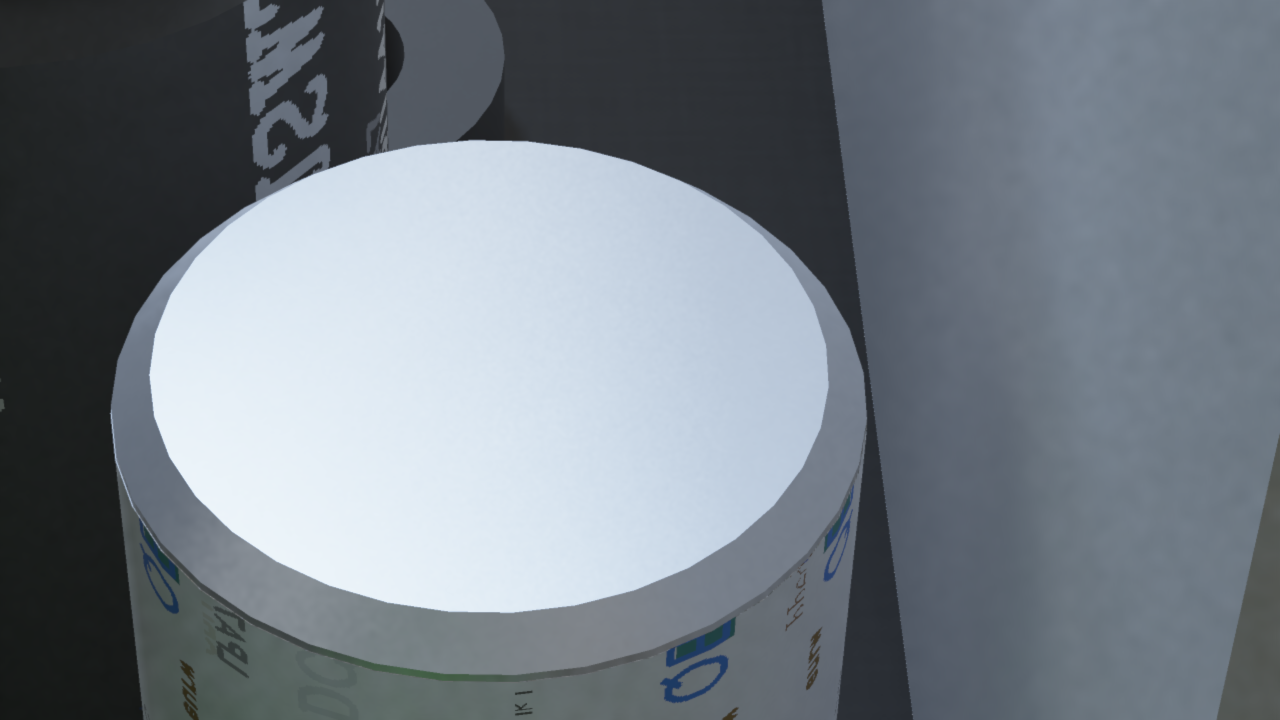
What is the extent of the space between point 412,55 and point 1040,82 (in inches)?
7.29

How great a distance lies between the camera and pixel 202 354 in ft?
1.112

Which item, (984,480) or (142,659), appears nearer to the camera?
(142,659)

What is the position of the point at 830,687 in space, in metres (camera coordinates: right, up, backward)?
(0.019, -0.033, -0.355)

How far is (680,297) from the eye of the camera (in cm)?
34.7

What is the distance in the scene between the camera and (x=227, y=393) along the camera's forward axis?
1.100 feet

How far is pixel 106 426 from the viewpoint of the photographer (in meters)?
0.397

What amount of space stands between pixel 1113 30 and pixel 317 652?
9.1 cm

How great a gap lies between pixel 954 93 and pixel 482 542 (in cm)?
11.2

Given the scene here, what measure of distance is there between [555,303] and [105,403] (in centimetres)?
7.2

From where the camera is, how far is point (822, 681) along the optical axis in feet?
1.145

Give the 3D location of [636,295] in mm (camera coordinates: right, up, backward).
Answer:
(0, 6, -347)

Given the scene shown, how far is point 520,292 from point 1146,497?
3.05 inches

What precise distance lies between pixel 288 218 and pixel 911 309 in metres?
0.120

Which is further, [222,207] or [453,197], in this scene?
[222,207]

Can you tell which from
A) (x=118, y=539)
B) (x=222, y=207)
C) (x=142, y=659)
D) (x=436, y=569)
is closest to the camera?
(x=436, y=569)

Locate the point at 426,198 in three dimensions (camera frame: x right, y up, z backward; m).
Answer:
(-0.022, 0.017, -0.356)

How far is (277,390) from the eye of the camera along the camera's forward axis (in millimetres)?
336

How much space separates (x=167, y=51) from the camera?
1.197ft

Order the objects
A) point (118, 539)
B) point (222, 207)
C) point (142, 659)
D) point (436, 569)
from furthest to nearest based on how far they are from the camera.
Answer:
1. point (118, 539)
2. point (222, 207)
3. point (142, 659)
4. point (436, 569)

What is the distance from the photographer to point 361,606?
0.317 metres

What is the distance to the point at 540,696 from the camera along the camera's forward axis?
319 mm
